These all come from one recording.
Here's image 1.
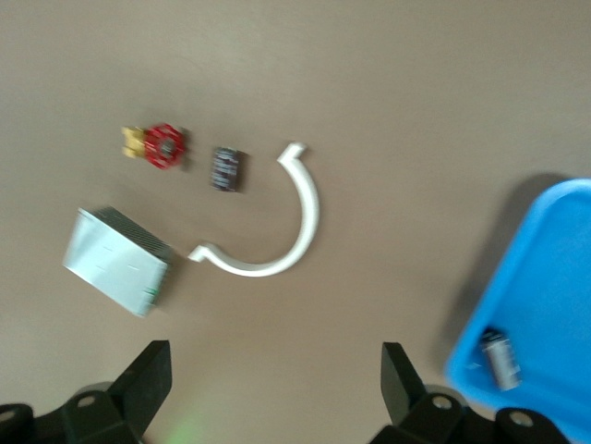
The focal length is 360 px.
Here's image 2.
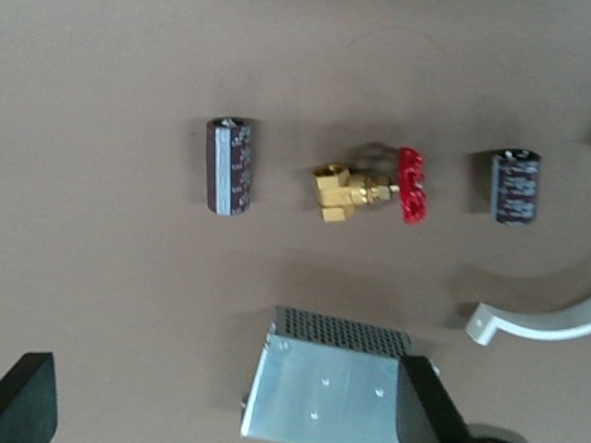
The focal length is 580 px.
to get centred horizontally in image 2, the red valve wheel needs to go left.
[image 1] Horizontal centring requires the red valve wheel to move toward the right.
